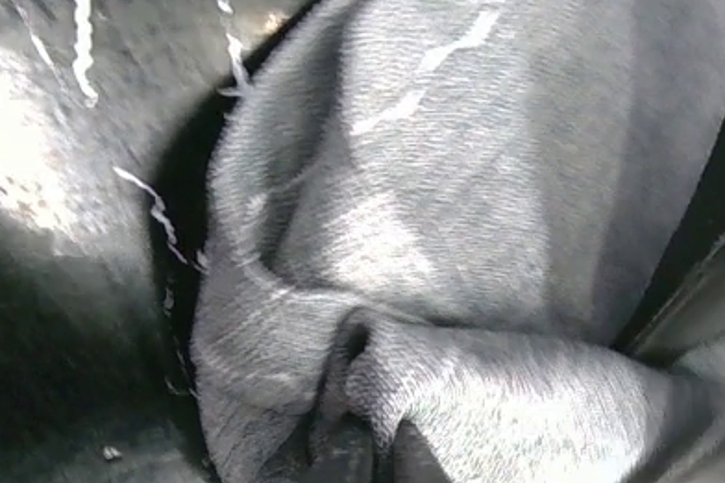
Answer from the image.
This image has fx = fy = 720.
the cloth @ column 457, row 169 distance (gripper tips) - 6.2 centimetres
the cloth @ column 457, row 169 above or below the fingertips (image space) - above
